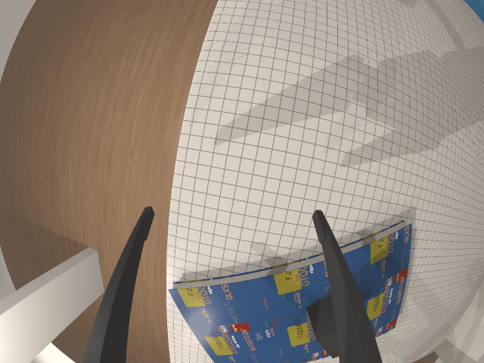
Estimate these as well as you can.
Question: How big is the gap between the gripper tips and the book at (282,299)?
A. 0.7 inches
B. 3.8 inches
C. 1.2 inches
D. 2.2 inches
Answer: B

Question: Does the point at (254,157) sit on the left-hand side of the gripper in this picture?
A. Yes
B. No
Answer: B

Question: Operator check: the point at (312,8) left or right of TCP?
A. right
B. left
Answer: A

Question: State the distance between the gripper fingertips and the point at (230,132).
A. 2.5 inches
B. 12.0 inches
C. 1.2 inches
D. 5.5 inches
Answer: A

